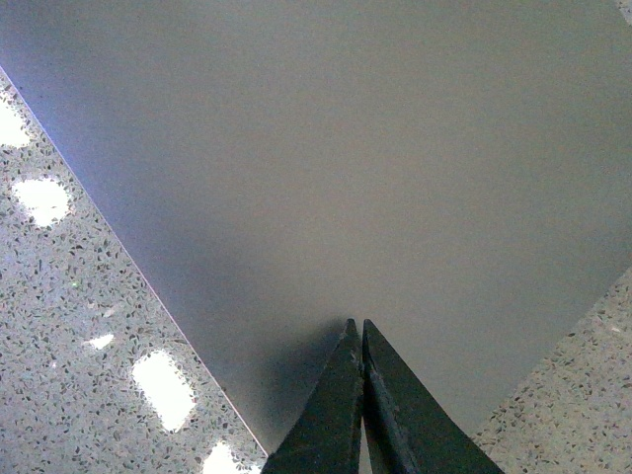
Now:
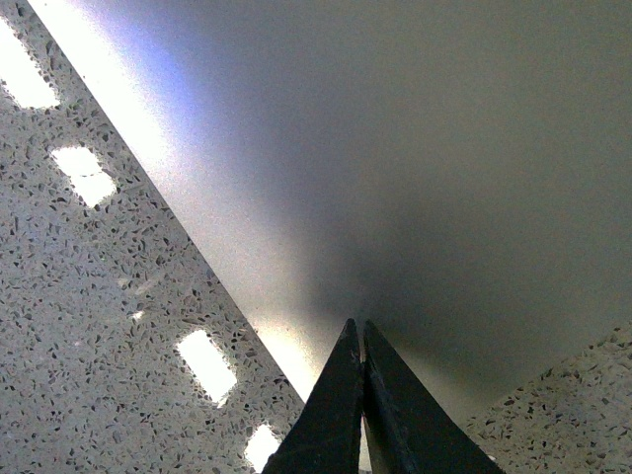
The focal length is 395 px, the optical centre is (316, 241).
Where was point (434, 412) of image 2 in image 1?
on the gripper
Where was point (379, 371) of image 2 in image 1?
on the gripper
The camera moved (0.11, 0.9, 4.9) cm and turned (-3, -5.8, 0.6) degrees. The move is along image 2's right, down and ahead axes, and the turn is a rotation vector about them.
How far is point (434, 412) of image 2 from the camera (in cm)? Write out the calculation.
In image 1: it moves with the camera, so can't triangulate
Depth by eye ≈ 6.8 cm
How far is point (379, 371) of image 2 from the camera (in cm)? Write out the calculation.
In image 1: it moves with the camera, so can't triangulate
Depth by eye ≈ 7.8 cm
